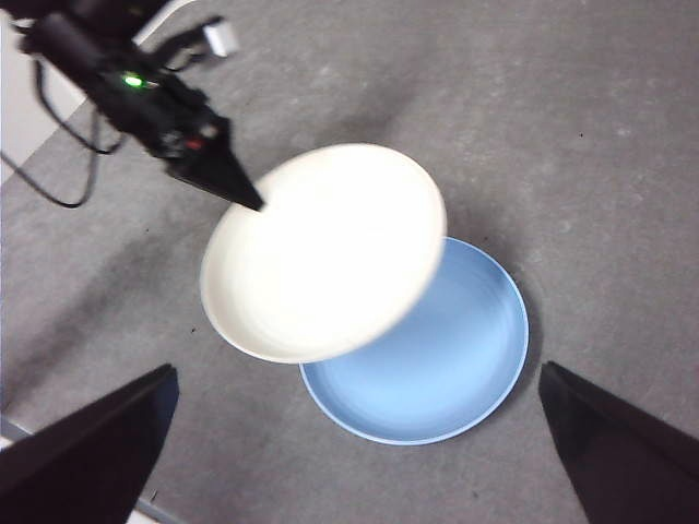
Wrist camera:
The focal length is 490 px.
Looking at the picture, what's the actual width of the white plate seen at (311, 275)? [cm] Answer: 20.1
